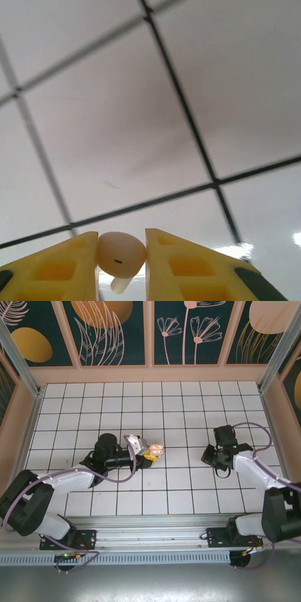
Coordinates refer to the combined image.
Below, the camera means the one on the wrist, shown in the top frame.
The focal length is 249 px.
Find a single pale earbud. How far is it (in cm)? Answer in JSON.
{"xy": [120, 254], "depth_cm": 8.7}
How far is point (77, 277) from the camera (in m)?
0.06
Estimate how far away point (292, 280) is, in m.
0.13
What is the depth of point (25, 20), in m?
0.16
